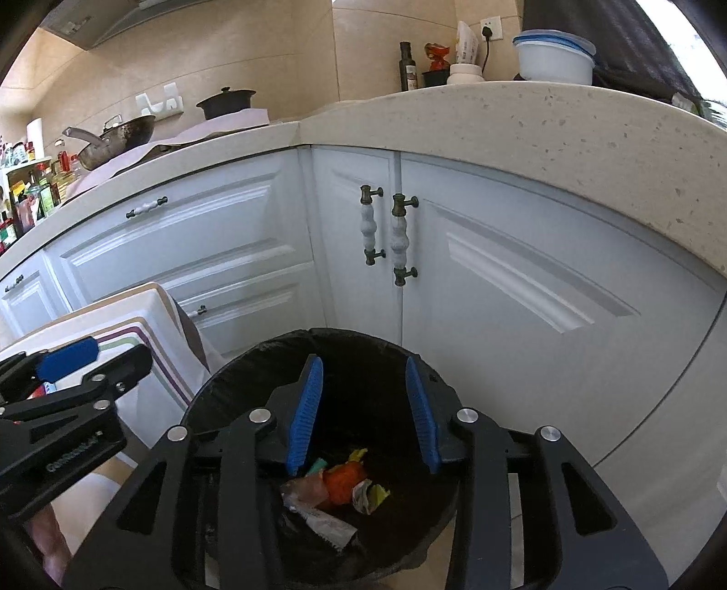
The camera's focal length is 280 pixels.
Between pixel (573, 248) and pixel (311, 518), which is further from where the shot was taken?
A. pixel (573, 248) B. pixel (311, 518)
B
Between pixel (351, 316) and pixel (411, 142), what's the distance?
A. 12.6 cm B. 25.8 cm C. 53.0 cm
C
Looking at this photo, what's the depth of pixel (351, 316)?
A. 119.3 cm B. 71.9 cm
B
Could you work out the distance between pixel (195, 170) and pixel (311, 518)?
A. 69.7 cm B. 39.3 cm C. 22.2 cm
A
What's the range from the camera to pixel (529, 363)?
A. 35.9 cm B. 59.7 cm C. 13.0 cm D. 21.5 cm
D
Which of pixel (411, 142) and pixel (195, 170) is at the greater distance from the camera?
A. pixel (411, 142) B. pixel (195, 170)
B
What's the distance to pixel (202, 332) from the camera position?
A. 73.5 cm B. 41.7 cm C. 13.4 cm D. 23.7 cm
A
